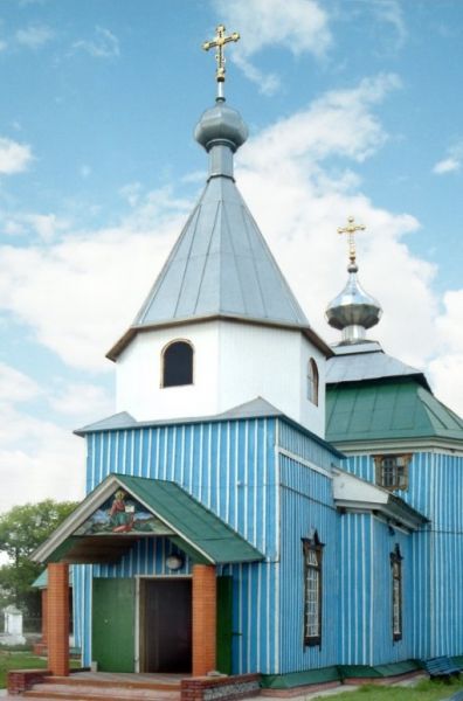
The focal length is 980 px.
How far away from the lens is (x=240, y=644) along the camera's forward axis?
1479 cm

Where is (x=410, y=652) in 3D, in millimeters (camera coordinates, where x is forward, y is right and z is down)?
(20438, 3762, 6335)

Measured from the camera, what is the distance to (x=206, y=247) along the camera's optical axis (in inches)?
701

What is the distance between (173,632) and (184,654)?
0.46m

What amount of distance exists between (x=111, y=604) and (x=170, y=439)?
9.12 ft

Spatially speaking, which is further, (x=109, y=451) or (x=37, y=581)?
(x=37, y=581)

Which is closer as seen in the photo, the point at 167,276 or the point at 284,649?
the point at 284,649

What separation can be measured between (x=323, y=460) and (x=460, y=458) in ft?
19.6

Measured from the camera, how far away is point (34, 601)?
44500mm

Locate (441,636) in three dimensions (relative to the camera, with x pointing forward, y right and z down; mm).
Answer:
(21016, 4523, 6161)

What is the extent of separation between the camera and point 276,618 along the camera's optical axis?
48.1 feet

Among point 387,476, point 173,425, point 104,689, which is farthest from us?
point 387,476

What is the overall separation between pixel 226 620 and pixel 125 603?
1762mm

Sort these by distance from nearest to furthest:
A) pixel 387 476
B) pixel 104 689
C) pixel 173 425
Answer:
pixel 104 689, pixel 173 425, pixel 387 476

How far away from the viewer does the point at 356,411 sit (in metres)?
23.6

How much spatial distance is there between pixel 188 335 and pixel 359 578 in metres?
5.45

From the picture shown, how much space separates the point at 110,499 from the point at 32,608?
32.7m

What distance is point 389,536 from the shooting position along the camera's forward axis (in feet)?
63.4

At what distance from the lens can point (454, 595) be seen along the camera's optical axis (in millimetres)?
21688

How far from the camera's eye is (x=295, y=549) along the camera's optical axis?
15.7m

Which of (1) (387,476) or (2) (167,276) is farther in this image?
(1) (387,476)

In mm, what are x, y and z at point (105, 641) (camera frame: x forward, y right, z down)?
(15438, -1990, 4618)

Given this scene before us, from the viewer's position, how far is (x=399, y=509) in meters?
18.8
